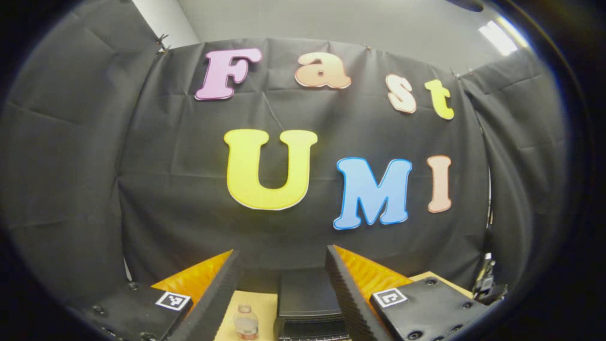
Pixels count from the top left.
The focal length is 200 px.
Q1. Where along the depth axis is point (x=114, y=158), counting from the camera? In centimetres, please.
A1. 51.1 centimetres

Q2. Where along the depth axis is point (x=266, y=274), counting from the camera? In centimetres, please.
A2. 65.7 centimetres

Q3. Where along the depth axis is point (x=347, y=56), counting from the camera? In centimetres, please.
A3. 80.8 centimetres

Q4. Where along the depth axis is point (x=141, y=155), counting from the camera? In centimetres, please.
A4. 61.0 centimetres

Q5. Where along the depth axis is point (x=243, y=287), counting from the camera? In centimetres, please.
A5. 65.4 centimetres

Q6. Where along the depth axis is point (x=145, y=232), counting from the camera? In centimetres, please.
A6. 58.1 centimetres

